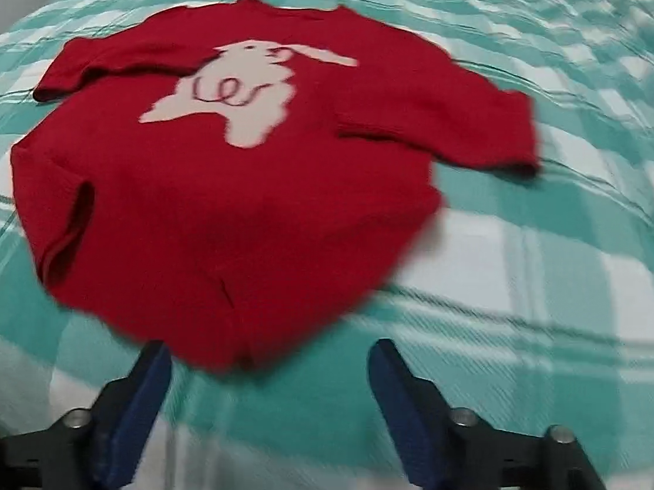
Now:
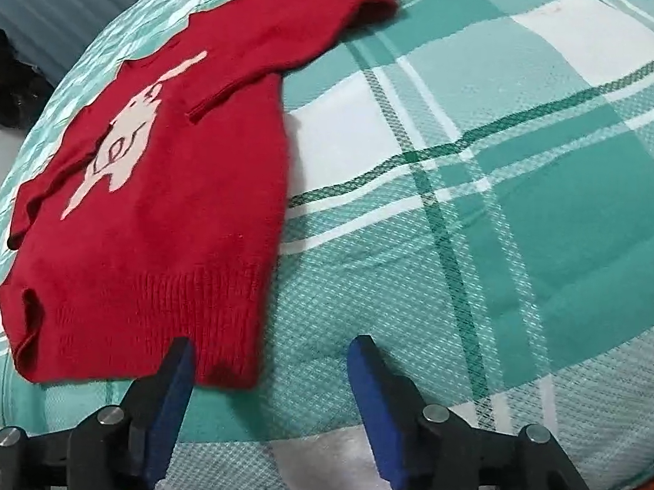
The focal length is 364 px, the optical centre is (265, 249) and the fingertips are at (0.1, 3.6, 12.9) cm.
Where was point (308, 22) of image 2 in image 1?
[469, 124]
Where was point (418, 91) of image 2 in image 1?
[536, 273]
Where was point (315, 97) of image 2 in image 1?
[460, 210]
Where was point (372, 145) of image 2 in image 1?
[496, 293]
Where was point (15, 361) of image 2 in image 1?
[39, 258]
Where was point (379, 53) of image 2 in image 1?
[514, 209]
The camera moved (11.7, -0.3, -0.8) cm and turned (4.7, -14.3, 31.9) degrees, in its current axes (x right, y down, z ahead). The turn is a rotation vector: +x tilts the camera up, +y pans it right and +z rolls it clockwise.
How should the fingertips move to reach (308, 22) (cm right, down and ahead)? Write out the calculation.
Same point in image 1: (469, 124)
Lens distortion: too large to triangulate
Depth: about 23.3 cm
Right of the camera: about 3.2 cm
Down from the camera: about -17.1 cm
From the fingertips = (right, down, depth) - fingertips = (3.2, -17.1, 23.3) - (0.1, 3.6, 12.9) = (3.1, -20.7, 10.4) cm
Between the fingers? no
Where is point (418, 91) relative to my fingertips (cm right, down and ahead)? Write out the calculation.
Same point in image 1: (536, 273)
Lens distortion: too large to triangulate
Depth: about 14.3 cm
Right of the camera: about 7.0 cm
Down from the camera: about -7.2 cm
From the fingertips = (right, down, depth) - fingertips = (7.0, -7.2, 14.3) - (0.1, 3.6, 12.9) = (6.9, -10.8, 1.4) cm
Between the fingers? no
